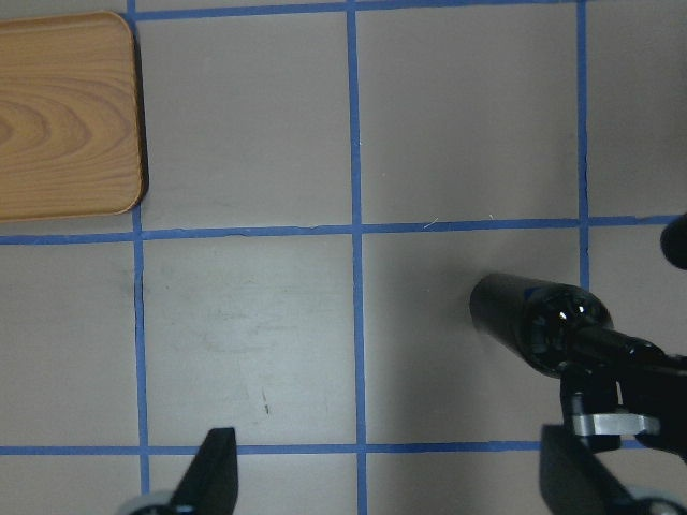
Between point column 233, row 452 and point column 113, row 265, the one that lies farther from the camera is point column 113, row 265.
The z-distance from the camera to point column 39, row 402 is 55.3cm.
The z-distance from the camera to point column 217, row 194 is 54.1cm.
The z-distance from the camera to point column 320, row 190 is 53.7cm.
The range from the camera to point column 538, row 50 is 52.5cm.
